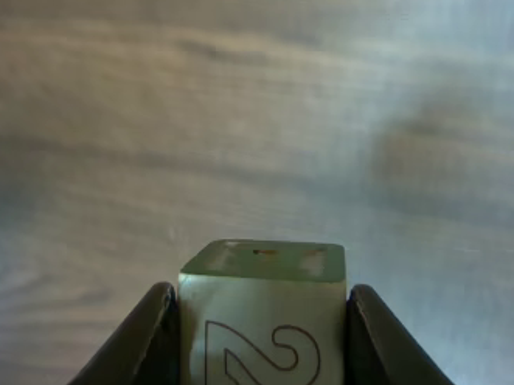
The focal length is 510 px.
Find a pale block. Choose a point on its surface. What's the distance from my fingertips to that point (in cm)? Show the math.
Where the fingertips would meet: at (260, 314), depth ≈ 9.5 cm
Pale block: at (260, 287), depth ≈ 8.5 cm
Ahead = object depth − fingertip depth = 8.5 − 9.5 = -1.0 cm
Right of the fingertips ≈ 0.0 cm
Down from the fingertips ≈ -0.8 cm
Distance = √(ahead² + right² + down²) = √((-1.0)² + 0.0² + (-0.8)²) = 1.3 cm
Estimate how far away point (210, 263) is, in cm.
9.5
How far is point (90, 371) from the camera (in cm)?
6.2
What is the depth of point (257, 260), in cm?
9.7
